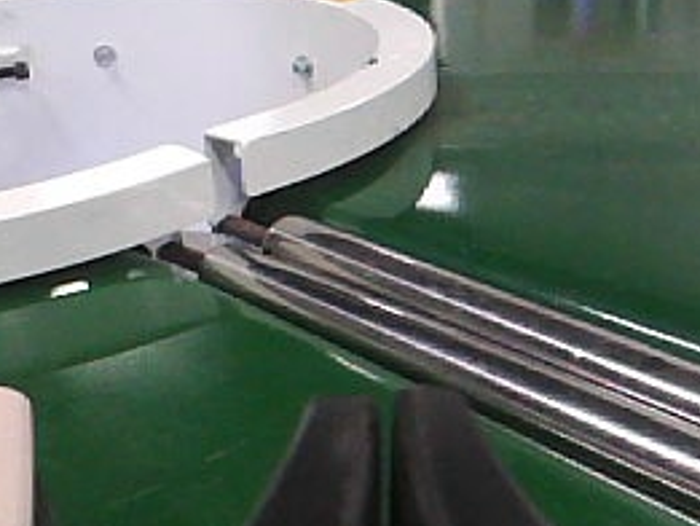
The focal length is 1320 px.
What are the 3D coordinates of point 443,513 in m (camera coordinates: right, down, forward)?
(0.007, 0.017, 0.094)

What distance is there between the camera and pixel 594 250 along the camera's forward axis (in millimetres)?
649

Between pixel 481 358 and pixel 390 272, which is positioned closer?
pixel 481 358

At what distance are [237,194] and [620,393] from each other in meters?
0.271

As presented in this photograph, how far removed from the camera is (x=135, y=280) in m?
0.648

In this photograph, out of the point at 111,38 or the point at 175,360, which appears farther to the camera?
the point at 111,38

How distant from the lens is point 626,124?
2.726 ft

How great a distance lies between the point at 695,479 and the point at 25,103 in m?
0.840

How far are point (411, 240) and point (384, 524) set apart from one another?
1.898 feet

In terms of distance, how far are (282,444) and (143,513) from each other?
0.194 ft

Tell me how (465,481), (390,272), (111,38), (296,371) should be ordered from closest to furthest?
(465,481), (296,371), (390,272), (111,38)

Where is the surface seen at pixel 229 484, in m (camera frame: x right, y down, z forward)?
(-0.042, 0.077, 0.474)

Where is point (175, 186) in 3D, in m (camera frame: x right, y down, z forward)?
(-0.089, -0.039, 0.678)

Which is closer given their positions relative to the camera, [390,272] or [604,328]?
[604,328]

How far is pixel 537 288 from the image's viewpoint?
2.022 ft

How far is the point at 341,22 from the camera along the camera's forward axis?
3.330 ft

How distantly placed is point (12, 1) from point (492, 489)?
1.130 meters

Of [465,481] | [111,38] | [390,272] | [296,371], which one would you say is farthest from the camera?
[111,38]

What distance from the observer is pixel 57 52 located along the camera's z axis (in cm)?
116.3

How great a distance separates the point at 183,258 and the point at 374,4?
41.2 cm

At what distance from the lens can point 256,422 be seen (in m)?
0.514

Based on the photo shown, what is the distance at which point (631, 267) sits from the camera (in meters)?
0.629

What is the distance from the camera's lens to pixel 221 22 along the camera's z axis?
1.130 meters
